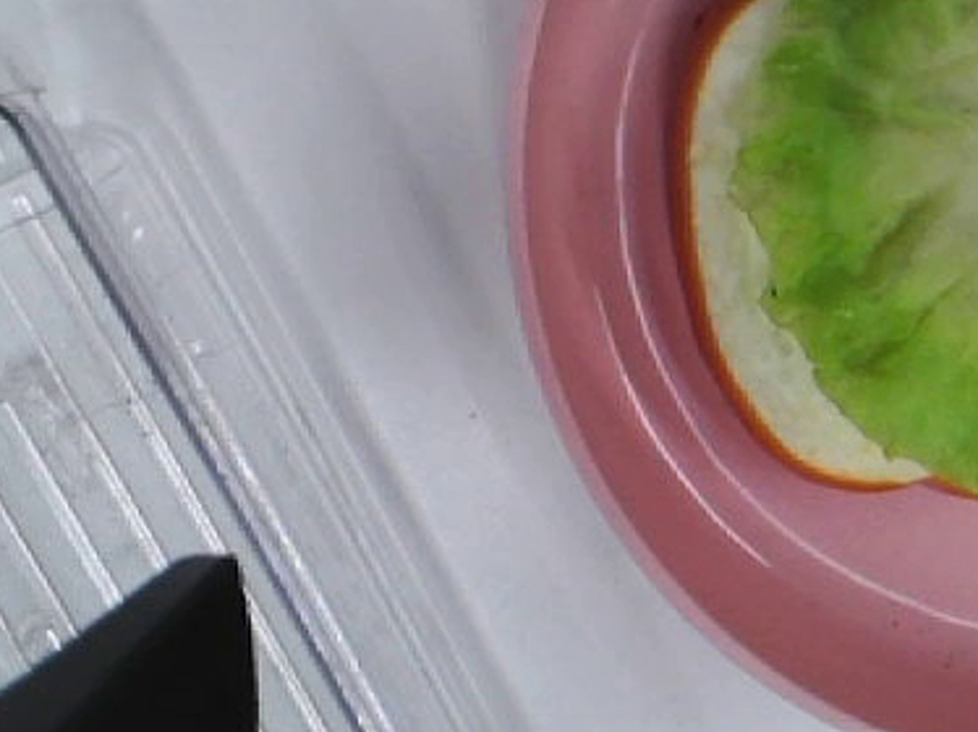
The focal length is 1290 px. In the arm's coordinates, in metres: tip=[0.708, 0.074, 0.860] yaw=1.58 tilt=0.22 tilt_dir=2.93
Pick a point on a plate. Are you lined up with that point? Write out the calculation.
Plate: at (872, 605)
Spot straight below the gripper: (590, 394)
Error right in the image ≈ 0.056 m
Error up in the image ≈ -0.045 m
Image right, in the arm's axes = (cos(yaw), sin(yaw)) = (cos(1.58), sin(1.58)) = (-0.009, 1.000)
Image up, in the arm's axes = (-sin(yaw), cos(yaw)) = (-1.000, -0.009)
Move = error right * image right + error up * image up = 0.056 * (-0.009, 1.000) + (-0.045) * (-1.000, -0.009) = (0.044, 0.056) m
New position = tip + move = (0.708, 0.074) + (0.044, 0.056) = (0.752, 0.130) m
Distance to move = sqrt(0.044^2 + 0.056^2) = 0.071 m
Lined up (within 0.02 m)? 0.071 >= 0.02, so no
